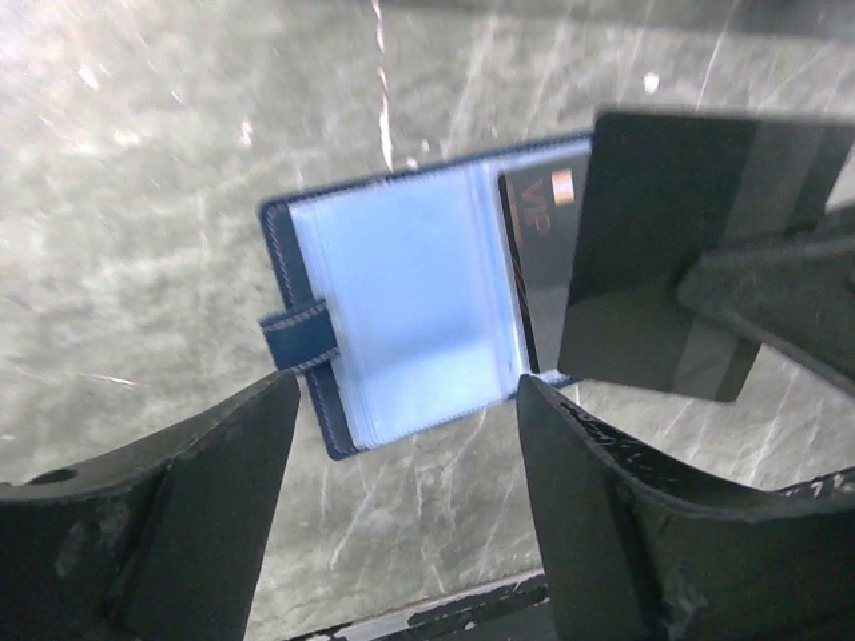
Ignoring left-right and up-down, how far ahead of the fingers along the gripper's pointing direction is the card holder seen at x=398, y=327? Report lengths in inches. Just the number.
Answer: 1.8
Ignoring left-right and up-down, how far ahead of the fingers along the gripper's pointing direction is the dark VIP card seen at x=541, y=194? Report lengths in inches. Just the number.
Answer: 3.4
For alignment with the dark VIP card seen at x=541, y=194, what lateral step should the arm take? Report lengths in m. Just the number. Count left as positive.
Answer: -0.042
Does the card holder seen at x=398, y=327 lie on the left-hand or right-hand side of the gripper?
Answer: left
